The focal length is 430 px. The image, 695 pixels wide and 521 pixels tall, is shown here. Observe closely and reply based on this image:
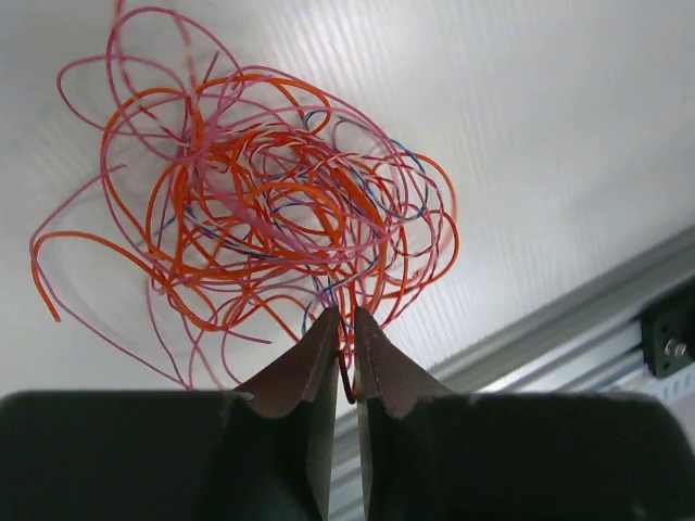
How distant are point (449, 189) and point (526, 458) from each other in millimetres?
202

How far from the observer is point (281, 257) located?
0.652 ft

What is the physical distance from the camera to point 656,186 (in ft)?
0.802

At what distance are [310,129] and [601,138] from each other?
160 mm

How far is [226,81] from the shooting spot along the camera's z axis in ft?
0.575

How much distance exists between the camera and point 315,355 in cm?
10.0

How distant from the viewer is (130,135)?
17.7 cm

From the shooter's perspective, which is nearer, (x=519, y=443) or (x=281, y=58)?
(x=519, y=443)

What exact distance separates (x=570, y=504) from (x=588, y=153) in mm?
246

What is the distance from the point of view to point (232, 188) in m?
0.192

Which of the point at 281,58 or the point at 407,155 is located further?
the point at 407,155

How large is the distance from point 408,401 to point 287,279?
6.12 inches

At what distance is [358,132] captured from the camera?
19.5 cm

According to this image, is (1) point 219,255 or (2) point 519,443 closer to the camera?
(2) point 519,443

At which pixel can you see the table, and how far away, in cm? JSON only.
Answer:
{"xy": [565, 97], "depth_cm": 20.8}

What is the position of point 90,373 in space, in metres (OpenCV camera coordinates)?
(-0.126, 0.053, 0.221)

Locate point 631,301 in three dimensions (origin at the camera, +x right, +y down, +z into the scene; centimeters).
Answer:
(20.6, 2.0, 28.5)

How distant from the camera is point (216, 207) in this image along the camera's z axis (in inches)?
7.63
